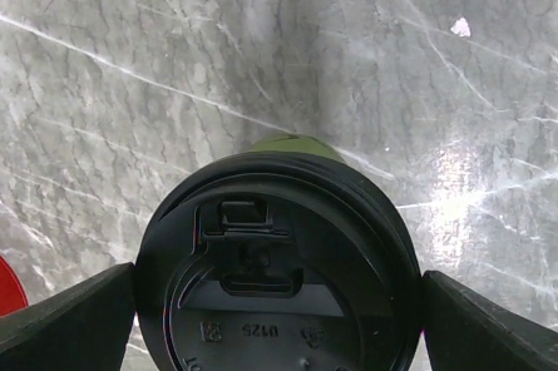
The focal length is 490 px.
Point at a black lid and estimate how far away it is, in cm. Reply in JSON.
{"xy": [277, 281], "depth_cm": 13.5}
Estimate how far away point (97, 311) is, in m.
0.121
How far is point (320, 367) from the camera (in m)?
0.137
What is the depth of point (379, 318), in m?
0.129
